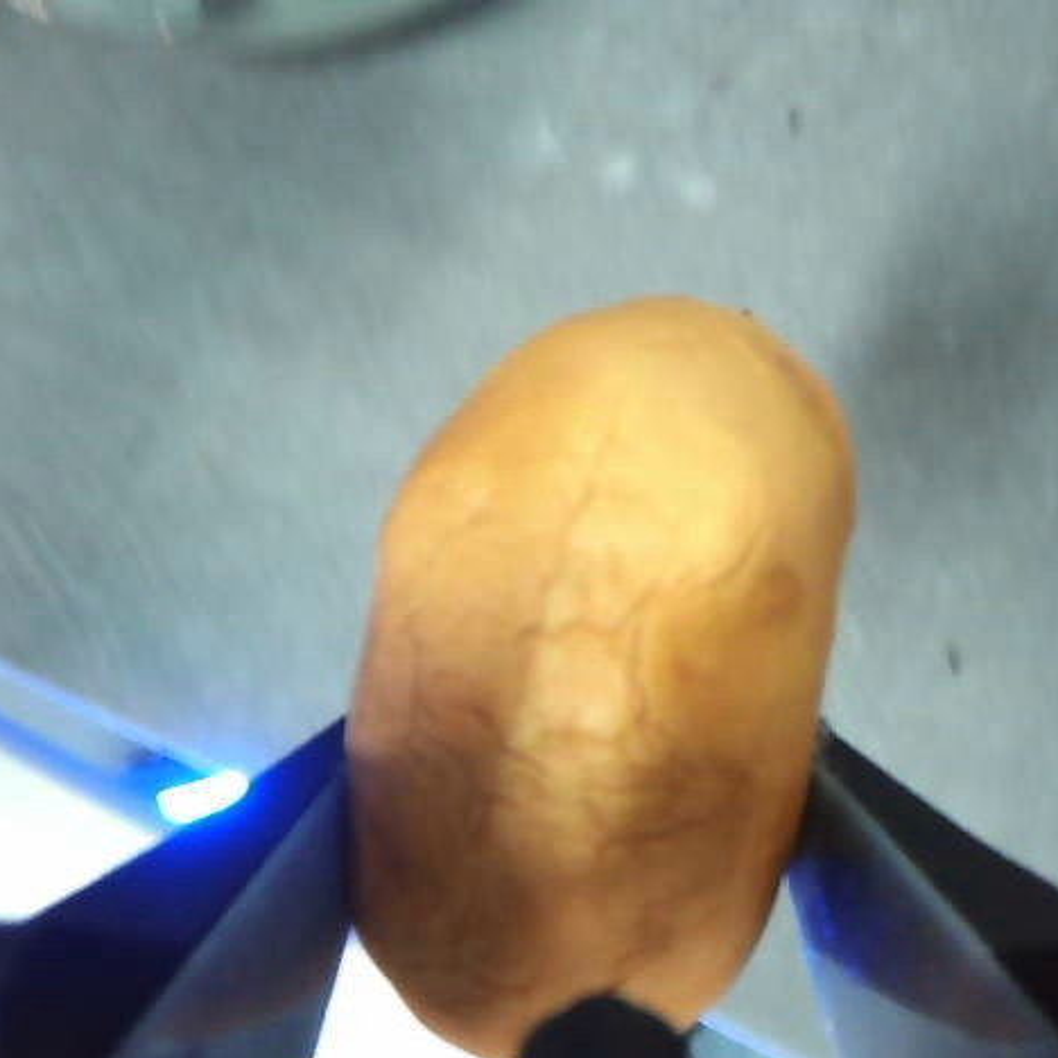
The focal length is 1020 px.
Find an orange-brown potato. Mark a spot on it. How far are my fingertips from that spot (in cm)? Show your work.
Where the fingertips would meet: pixel (589, 736), depth ≈ 13.4 cm
Orange-brown potato: pixel (588, 683), depth ≈ 9.1 cm
Forward = object depth − fingertip depth = 9.1 − 13.4 = -4.3 cm
Right of the fingertips ≈ 0.0 cm
Down from the fingertips ≈ -1.3 cm
Straight-line distance = √(forward² + right² + down²) = √((-4.3)² + 0.0² + (-1.3)²) = 4.5 cm
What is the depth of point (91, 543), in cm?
33.4
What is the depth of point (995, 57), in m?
0.31
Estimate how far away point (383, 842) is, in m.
0.10
